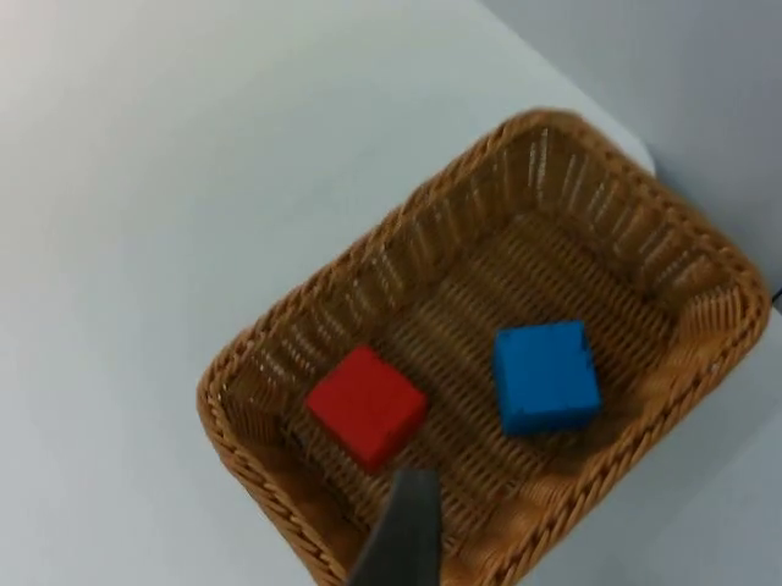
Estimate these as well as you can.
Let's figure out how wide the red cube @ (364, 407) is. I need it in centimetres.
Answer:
6.0 centimetres.
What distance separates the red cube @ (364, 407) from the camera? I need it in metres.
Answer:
0.408 metres.
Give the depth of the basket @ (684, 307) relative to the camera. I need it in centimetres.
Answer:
46.4 centimetres.
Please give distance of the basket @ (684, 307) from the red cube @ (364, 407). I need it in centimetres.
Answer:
21.1 centimetres.
